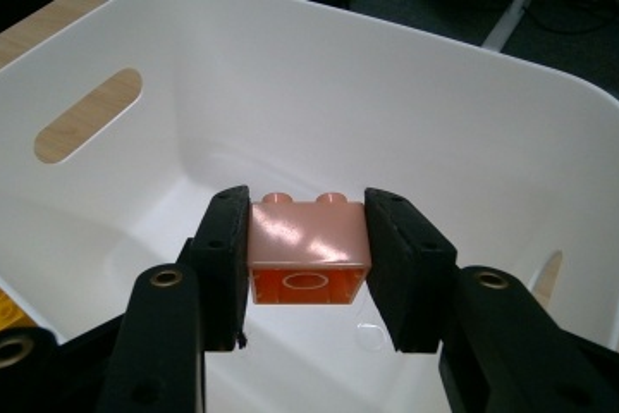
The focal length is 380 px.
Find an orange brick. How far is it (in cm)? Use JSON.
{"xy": [306, 250], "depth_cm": 9.6}
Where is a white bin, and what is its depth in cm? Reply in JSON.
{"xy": [444, 129], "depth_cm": 19.5}
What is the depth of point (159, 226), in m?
0.296
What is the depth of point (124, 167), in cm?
26.9
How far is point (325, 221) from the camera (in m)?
0.100
